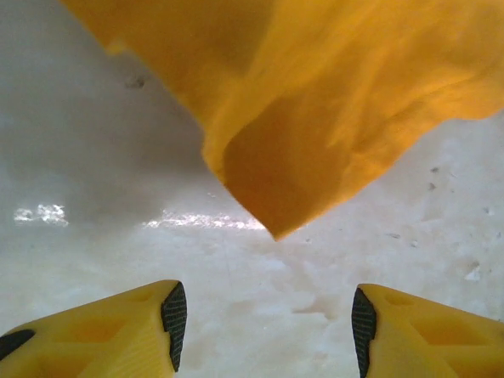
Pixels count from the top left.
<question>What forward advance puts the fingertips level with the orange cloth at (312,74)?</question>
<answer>about 0.049 m</answer>
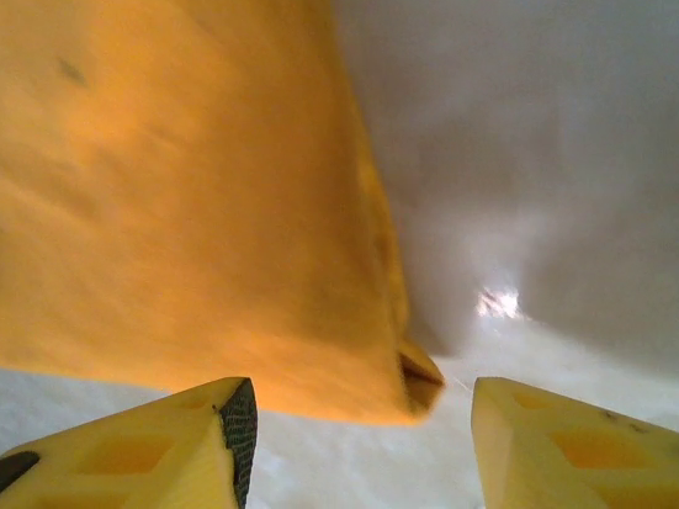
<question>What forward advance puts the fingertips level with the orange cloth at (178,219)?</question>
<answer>about 0.057 m</answer>
